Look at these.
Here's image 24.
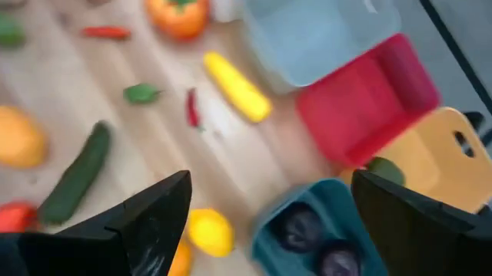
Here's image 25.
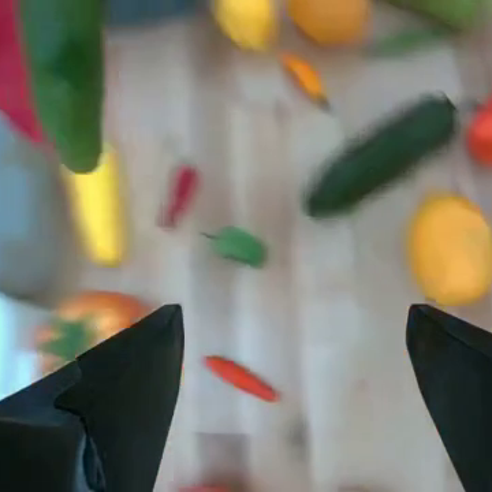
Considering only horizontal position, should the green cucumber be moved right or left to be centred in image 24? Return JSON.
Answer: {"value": "right"}
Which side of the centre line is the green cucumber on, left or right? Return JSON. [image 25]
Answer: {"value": "right"}
